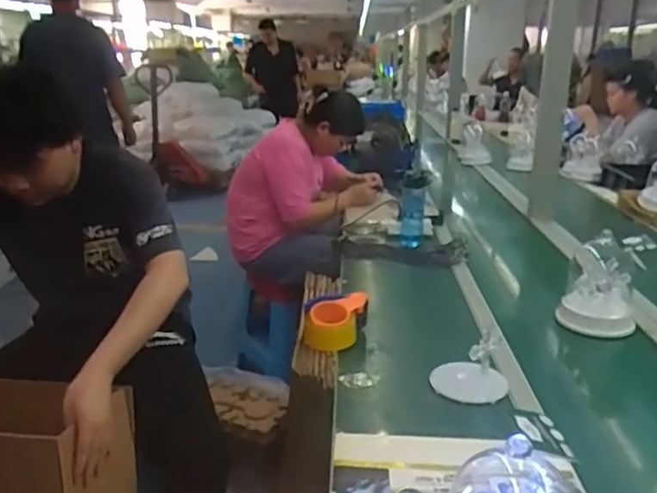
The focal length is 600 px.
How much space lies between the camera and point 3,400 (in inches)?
45.31

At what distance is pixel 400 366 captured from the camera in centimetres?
112.1

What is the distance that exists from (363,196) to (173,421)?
3.375 ft

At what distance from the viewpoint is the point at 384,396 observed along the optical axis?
1044mm

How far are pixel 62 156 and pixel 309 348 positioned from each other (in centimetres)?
64.6

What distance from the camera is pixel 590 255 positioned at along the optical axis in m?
1.291

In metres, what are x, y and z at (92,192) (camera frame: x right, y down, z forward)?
(-0.508, -0.117, 1.276)

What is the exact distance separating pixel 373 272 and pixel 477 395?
0.615 metres

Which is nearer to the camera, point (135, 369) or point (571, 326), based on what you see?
point (571, 326)

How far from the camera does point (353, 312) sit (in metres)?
1.214

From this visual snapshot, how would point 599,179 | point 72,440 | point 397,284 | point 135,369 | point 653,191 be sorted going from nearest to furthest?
point 72,440
point 135,369
point 397,284
point 653,191
point 599,179

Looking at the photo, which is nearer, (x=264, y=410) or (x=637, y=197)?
(x=264, y=410)

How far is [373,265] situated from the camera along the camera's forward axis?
1.629 meters

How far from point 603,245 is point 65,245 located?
1193 mm

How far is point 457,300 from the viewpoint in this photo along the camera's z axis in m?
1.604

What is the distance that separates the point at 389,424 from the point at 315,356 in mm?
212

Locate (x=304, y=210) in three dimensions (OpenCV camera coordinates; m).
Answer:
(-0.088, -0.132, 2.170)

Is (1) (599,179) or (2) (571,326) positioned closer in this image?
(2) (571,326)

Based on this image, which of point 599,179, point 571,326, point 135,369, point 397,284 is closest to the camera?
point 571,326

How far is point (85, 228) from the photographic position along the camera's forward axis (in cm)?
134.2

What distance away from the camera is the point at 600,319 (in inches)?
50.56

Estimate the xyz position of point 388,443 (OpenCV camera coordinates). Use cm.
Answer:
(9.1, 30.2, 93.0)

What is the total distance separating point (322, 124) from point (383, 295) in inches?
30.20
